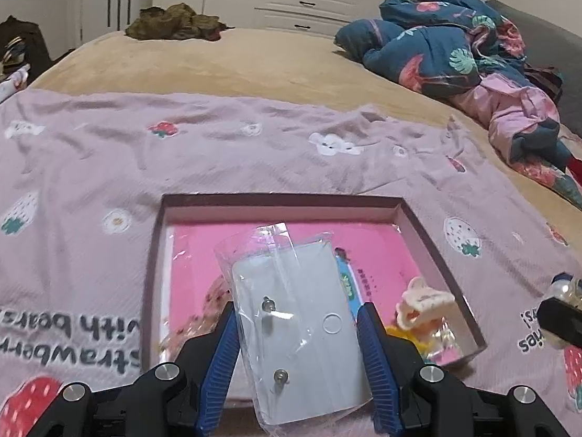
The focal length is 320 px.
Depth-wise, of the shallow box near (246, 205) and the earring card near (301, 336), the nearer is the earring card.
Measured across, the earring card near (301, 336) comes to 39 mm.
Along the camera's viewing axis, the pink strawberry blanket near (37, 194) is 315 mm out.
